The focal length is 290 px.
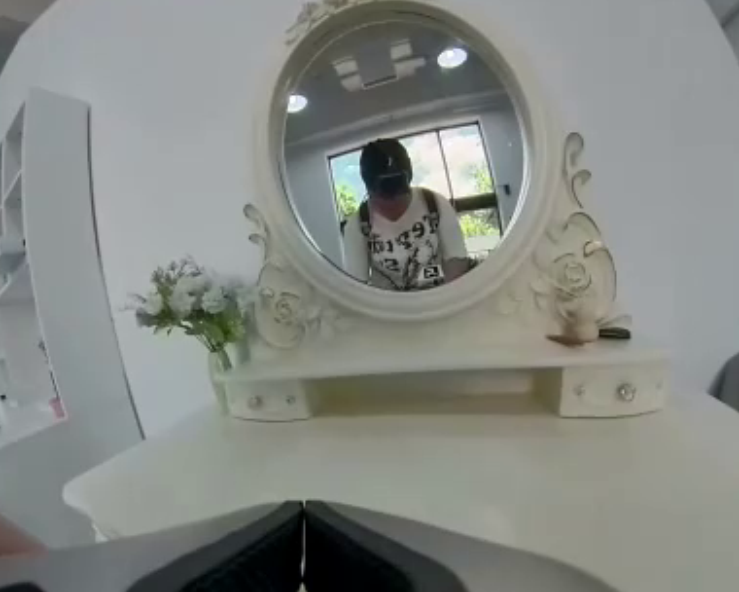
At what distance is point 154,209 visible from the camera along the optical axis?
66.2cm

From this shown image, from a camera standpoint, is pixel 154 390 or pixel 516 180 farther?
pixel 154 390

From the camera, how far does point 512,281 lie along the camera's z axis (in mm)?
476

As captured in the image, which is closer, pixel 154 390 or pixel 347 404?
pixel 347 404

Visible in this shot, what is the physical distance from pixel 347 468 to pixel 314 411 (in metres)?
0.17

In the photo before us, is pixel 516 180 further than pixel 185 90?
No

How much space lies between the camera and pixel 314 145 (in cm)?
56.0

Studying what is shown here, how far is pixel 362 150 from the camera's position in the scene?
0.55 metres

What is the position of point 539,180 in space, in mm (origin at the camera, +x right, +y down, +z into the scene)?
(271, -187, 454)

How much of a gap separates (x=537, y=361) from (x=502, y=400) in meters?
0.13

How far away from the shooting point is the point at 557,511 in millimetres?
212

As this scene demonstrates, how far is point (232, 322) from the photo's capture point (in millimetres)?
521

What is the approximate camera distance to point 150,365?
2.416 ft

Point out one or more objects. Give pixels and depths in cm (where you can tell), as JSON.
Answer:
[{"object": "dressing table", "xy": [492, 476], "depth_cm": 27.7}, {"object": "oval mirror", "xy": [399, 172]}, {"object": "flower vase", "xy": [185, 304], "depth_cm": 48.0}]

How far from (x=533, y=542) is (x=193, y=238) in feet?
2.60

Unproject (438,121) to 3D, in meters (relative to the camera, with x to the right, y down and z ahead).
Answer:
(0.133, -0.316, 0.525)

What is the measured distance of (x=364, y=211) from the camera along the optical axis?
552 mm

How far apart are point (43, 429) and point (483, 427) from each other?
3.594 ft
